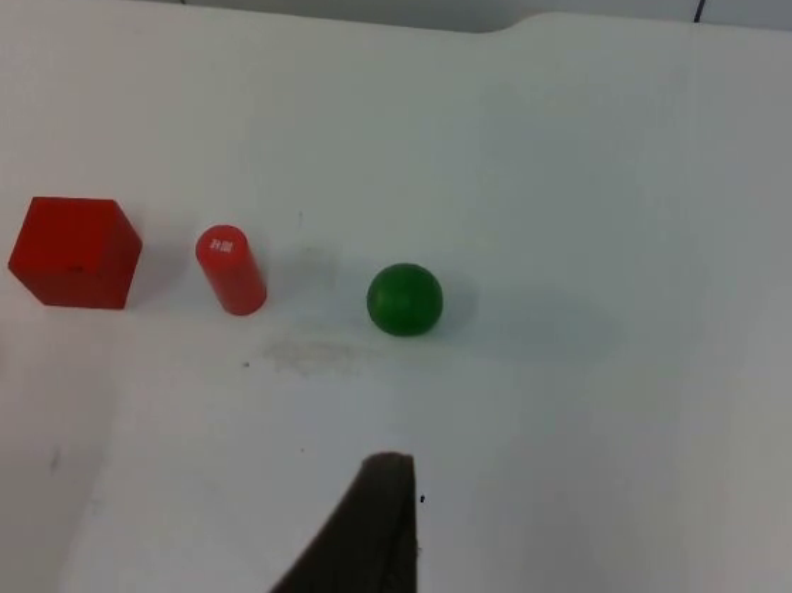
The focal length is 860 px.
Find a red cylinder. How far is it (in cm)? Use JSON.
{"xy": [230, 269], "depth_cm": 48.0}
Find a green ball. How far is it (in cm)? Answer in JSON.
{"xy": [404, 300], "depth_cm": 49.2}
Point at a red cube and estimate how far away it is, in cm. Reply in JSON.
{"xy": [75, 252], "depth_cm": 49.1}
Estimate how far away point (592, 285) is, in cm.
53.8
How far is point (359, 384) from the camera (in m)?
0.51
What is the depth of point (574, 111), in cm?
61.0
